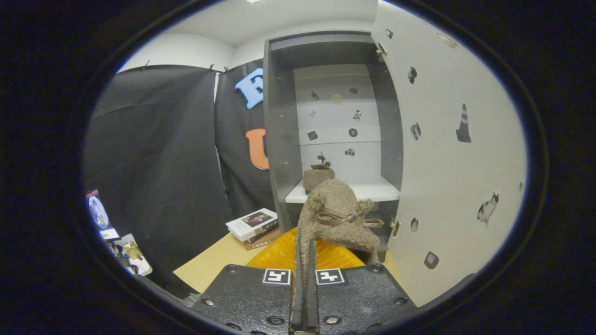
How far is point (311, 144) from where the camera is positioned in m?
0.65

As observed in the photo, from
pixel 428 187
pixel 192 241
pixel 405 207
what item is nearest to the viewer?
pixel 428 187

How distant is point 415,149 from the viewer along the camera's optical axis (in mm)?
268

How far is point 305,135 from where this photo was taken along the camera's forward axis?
2.109 feet

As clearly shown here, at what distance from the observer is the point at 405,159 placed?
0.33 m

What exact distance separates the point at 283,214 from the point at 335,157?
366mm

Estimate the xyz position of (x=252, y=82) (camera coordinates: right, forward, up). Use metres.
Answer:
(-0.351, 0.834, 0.696)

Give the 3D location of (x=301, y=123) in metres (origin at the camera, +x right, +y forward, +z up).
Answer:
(-0.006, 0.633, 0.231)

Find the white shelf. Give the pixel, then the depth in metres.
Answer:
[372, 191], 0.427 metres

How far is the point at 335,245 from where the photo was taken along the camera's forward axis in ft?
0.35

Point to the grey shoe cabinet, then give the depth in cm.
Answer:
(280, 139), 43.5 cm

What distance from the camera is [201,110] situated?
2.573ft

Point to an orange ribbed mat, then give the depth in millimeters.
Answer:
[284, 253], 96 millimeters

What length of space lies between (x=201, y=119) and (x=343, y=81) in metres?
0.91

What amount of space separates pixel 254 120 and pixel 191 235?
39.41 inches

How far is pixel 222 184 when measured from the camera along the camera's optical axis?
0.96 metres

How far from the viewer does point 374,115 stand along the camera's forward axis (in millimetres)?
552

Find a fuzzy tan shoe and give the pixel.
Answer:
(337,214)

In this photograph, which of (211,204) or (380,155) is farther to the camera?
(211,204)

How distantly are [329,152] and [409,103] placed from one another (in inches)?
16.50

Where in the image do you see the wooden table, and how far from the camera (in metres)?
[214,265], 0.409 metres
